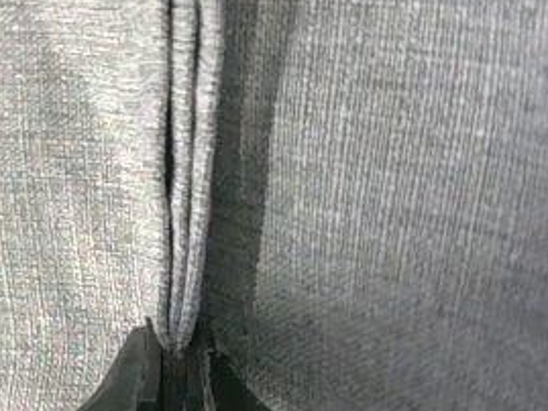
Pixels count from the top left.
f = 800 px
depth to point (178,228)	14 cm
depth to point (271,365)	14 cm
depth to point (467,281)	12 cm
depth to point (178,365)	14 cm
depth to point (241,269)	14 cm
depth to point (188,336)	14 cm
